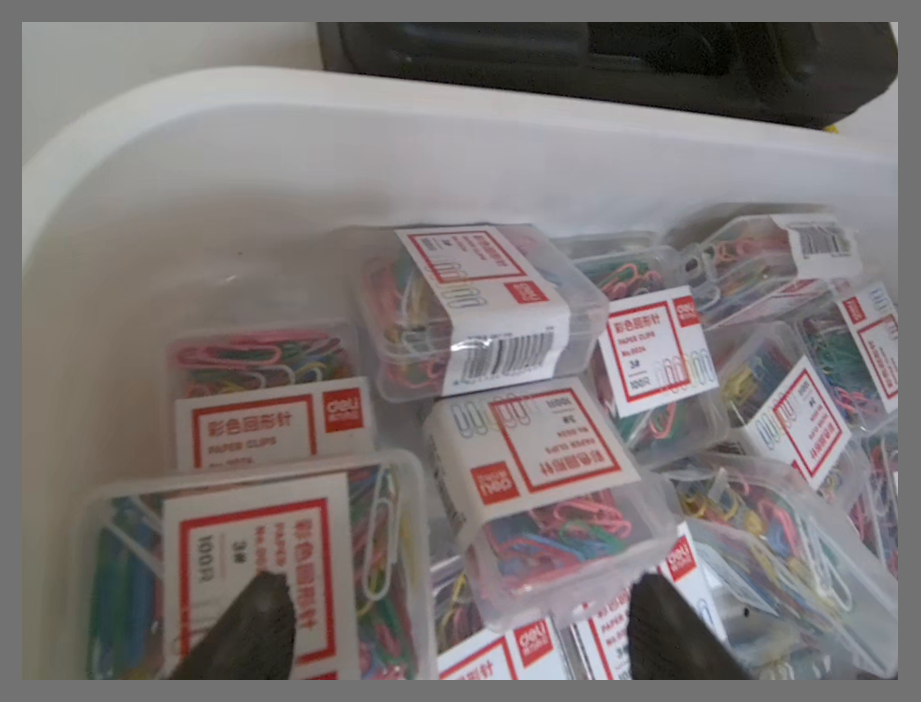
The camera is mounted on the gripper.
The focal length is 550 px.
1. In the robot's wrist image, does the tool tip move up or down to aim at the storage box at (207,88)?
up
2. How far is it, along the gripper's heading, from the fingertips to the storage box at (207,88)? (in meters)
0.054
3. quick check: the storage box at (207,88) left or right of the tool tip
left
